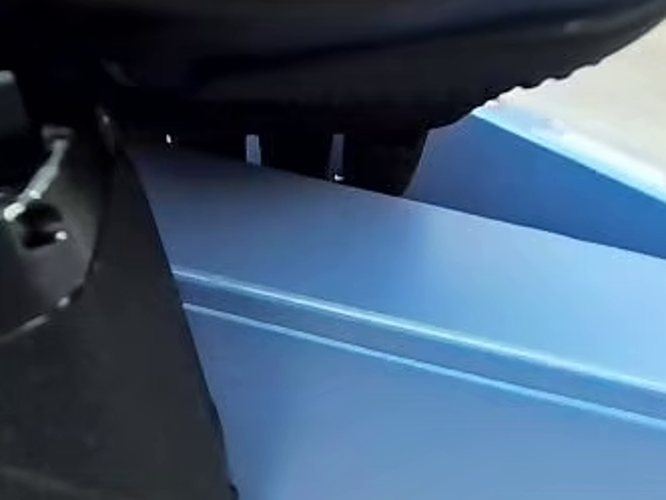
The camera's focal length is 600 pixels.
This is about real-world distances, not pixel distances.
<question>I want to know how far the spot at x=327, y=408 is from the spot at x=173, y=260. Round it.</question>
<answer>3 centimetres.</answer>
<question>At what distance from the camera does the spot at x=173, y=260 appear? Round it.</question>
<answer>7 centimetres.</answer>
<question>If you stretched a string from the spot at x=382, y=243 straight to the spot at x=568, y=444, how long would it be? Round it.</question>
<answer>4 centimetres.</answer>
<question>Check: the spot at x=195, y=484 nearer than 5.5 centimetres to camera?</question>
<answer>No.</answer>
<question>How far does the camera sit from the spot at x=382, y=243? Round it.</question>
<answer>8 centimetres.</answer>
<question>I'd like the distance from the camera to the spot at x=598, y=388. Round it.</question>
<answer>8 centimetres.</answer>
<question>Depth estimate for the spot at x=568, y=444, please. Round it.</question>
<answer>8 centimetres.</answer>
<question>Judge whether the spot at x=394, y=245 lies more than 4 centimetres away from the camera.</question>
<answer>Yes.</answer>
